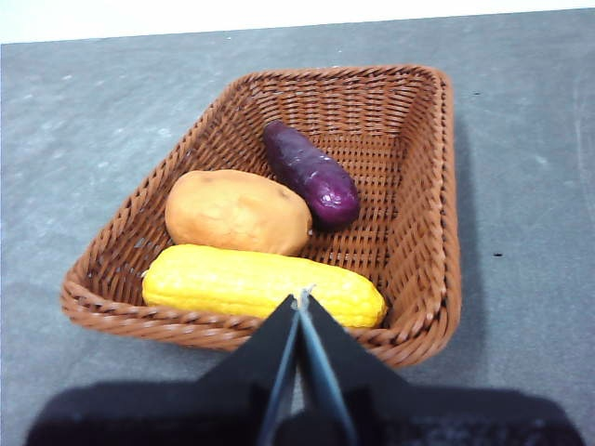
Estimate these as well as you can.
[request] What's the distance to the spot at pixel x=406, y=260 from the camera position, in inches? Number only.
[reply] 9.0
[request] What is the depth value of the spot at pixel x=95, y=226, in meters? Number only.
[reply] 0.345
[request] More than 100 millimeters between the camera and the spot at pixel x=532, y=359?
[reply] yes
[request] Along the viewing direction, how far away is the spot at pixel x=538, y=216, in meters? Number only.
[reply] 0.296
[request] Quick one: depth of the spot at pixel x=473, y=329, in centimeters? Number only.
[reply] 23.6
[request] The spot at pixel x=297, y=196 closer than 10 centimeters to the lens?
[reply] no
